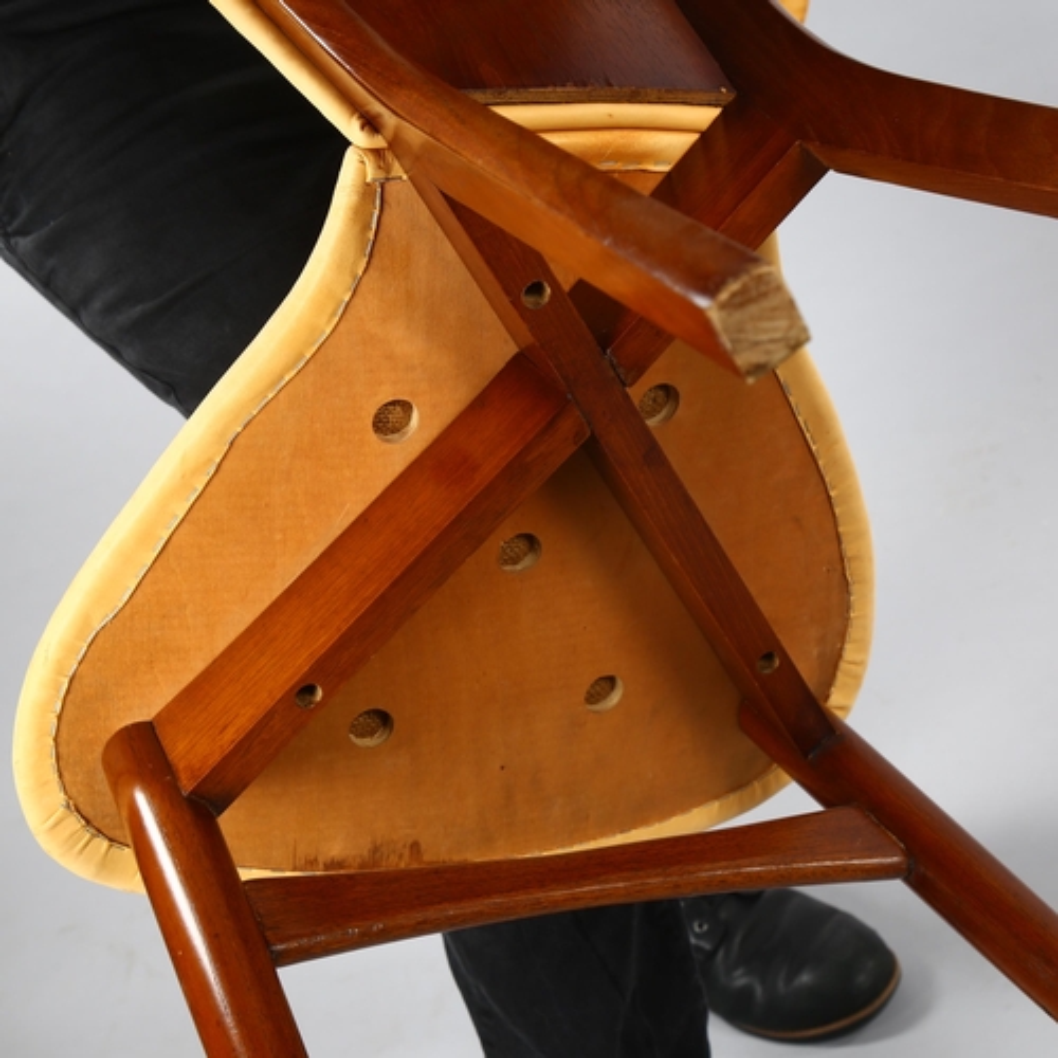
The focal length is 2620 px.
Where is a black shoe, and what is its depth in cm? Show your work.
Position in the image: (788, 963)
Endpoints: (690, 934), (891, 995)
Apparent size = sqrt((891 - 690)**2 + (995 - 934)**2) = 210 px
Physical size ~ 14.0 cm
Distance from the camera = focal length * physical size / apparent size = 2620 * 14.0 / 210 = 174.7 cm
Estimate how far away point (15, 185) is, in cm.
130.1
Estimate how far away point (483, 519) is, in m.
1.188
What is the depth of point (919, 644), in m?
1.966
